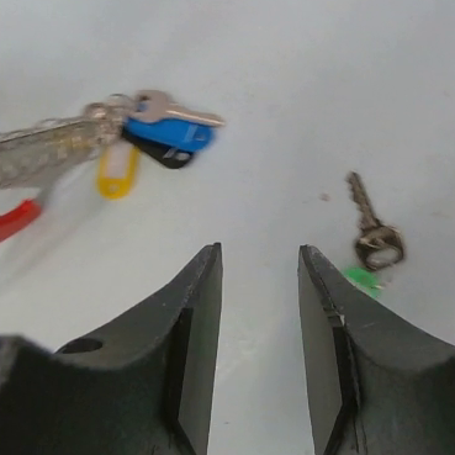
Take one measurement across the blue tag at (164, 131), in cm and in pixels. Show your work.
True span ~ 4.7 cm
Edge pixels: (126, 123), (210, 141)
Span in the image = sqrt((210 - 126)**2 + (141 - 123)**2) = 86 px
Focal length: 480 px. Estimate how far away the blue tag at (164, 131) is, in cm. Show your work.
Distance from the camera = focal length * true span / span in the image = 480 * 4.7 / 86 = 26.2 cm
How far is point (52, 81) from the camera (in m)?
0.297
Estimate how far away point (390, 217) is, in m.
0.253
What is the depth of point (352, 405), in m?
0.064
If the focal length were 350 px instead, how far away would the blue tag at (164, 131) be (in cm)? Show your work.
Distance from the camera = focal length * true span / span in the image = 350 * 4.7 / 86 = 19.1 cm
